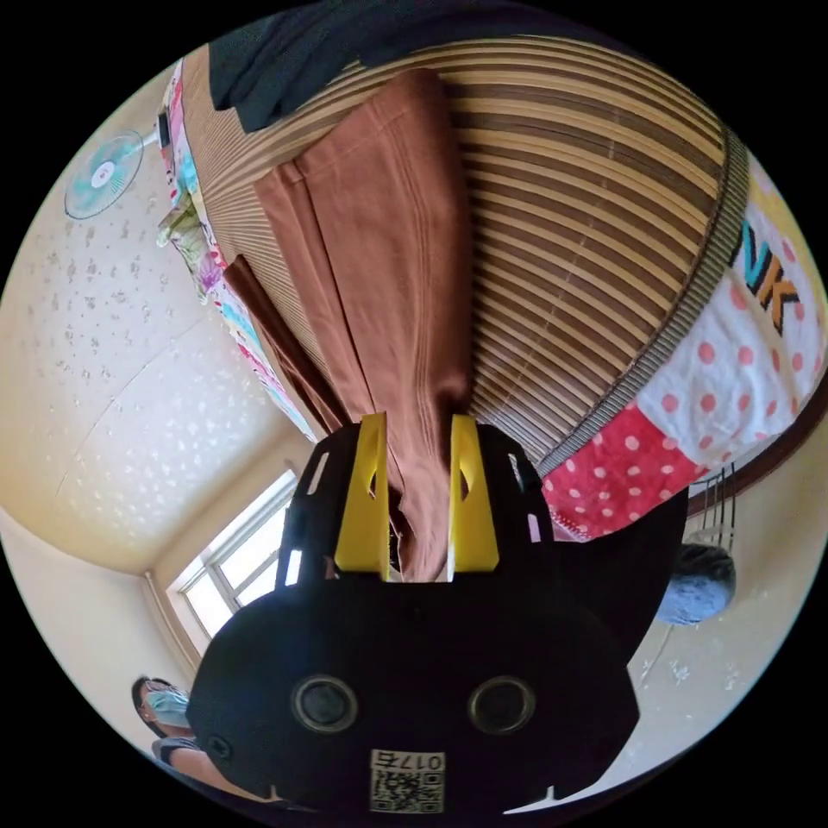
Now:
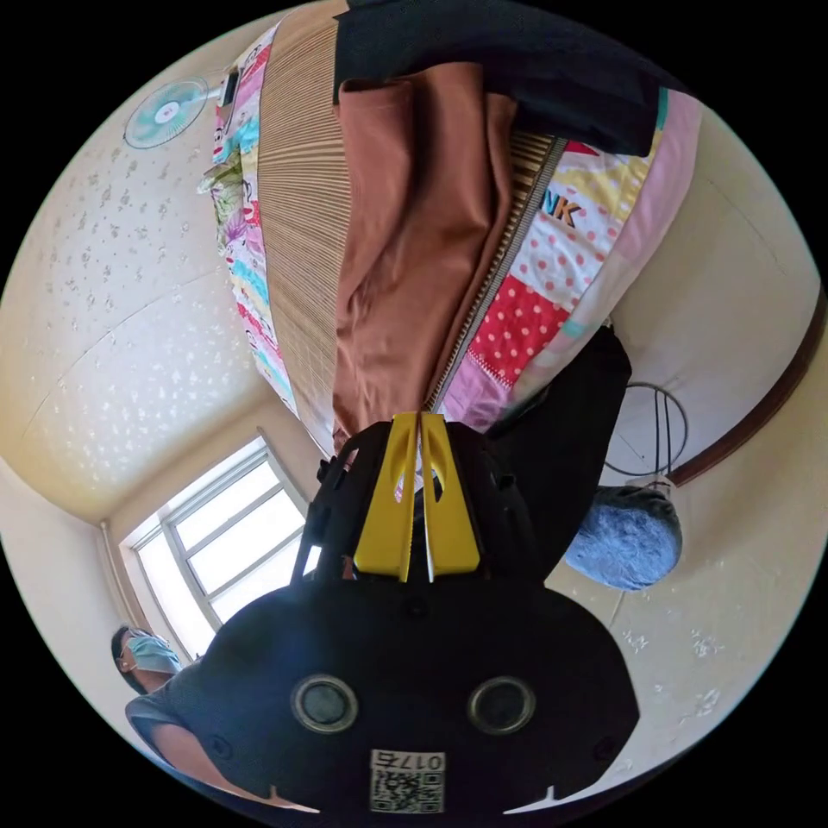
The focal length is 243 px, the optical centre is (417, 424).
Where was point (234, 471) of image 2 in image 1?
[269, 505]
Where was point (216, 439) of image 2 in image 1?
[245, 477]
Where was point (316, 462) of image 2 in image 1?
hidden
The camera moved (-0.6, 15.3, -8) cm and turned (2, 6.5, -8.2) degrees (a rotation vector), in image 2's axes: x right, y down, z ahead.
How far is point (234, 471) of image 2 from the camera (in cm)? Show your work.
Match in image 1: (269, 505)
Lens distortion: too large to triangulate
Estimated depth ~ 167.2 cm
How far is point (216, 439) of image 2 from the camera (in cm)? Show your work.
Match in image 1: (245, 477)
Lens distortion: too large to triangulate
Estimated depth ~ 159.4 cm
